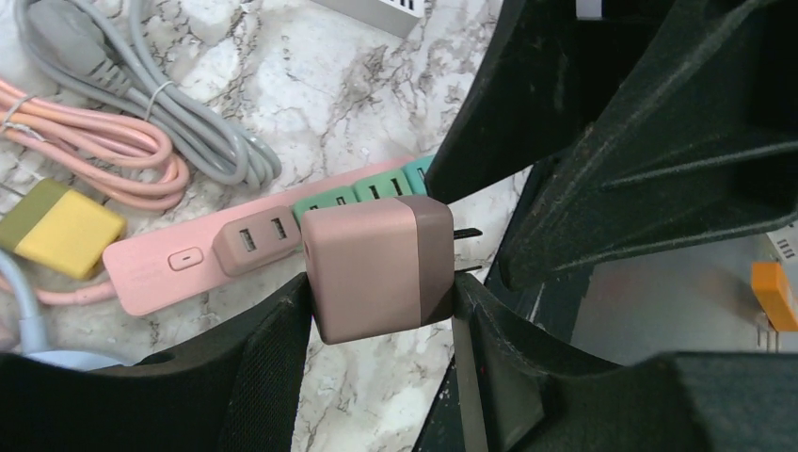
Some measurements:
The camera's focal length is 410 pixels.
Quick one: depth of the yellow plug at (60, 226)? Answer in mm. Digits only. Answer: 214
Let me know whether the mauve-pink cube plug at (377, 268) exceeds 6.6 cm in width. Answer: no
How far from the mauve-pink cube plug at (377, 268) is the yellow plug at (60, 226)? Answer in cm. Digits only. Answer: 19.8
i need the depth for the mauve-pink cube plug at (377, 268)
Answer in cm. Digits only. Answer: 12.3
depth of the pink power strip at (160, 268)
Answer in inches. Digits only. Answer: 9.1
